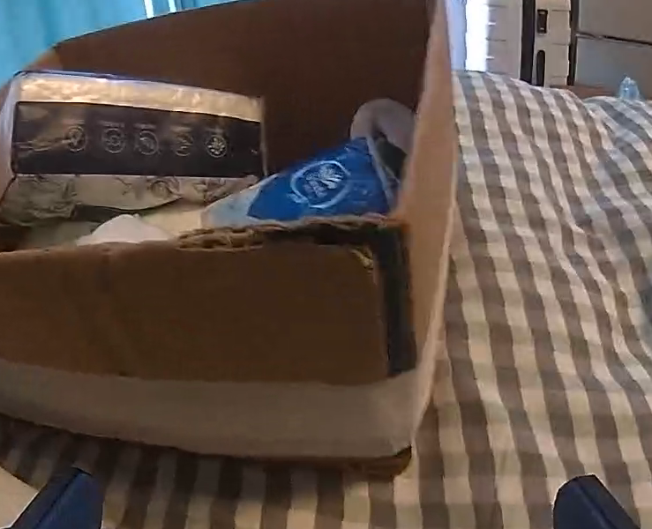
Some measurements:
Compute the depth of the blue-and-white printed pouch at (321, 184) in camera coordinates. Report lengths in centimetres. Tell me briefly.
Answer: Approximately 17.8 cm.
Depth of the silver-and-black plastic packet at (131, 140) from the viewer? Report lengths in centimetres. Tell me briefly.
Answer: It's 20.0 cm away.
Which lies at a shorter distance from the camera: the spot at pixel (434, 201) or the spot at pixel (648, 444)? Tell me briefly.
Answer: The spot at pixel (434, 201) is closer.
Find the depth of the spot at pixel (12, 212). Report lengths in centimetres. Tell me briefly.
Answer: The camera is 19.3 cm from the spot at pixel (12, 212).
